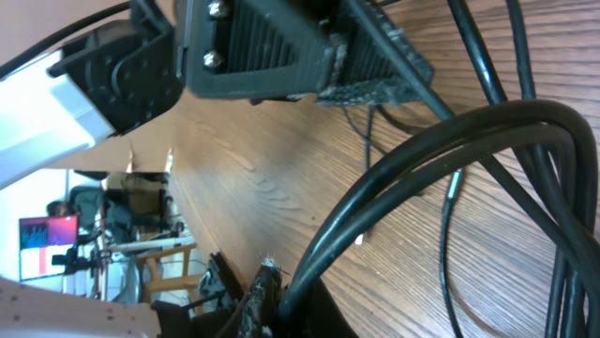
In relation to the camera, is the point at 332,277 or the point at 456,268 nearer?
the point at 456,268

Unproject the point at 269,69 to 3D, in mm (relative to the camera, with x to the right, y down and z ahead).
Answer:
(-11, -37, 117)

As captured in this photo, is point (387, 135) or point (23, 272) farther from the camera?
point (23, 272)

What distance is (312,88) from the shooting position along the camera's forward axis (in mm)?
105

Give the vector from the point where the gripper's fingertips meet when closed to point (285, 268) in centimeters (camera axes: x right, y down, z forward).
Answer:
(-1.6, 10.3, 32.0)

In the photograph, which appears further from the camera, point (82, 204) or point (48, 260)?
point (82, 204)

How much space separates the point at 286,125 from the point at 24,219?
2623mm

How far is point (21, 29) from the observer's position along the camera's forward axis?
594 millimetres

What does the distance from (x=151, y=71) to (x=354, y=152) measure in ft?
0.67

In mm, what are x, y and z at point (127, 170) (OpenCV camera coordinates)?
(-460, 8, 816)

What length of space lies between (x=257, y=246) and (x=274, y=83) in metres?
0.40

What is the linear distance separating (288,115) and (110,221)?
11.154 feet

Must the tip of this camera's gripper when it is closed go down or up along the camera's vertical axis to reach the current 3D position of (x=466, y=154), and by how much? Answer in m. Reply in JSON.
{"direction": "up", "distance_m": 0.038}

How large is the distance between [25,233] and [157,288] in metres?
1.14

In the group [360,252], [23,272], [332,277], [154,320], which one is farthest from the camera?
[23,272]

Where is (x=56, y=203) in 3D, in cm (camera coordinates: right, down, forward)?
(-225.5, 33.4, 281.8)

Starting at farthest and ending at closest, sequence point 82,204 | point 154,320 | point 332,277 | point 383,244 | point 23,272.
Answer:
point 82,204 > point 23,272 > point 154,320 > point 332,277 > point 383,244

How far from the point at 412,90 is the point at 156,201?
3.68m

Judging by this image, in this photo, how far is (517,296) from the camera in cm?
20.2

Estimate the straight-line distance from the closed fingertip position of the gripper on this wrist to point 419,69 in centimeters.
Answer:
9.6

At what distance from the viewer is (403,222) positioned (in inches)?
10.73

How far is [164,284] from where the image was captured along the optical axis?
190.2cm

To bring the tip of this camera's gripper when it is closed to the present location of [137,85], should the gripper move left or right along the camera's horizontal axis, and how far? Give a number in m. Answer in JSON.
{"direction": "left", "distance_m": 0.106}

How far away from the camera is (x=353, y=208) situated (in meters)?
0.07

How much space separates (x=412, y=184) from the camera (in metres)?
0.07

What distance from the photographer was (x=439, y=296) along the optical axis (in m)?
0.24

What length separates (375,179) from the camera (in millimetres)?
71
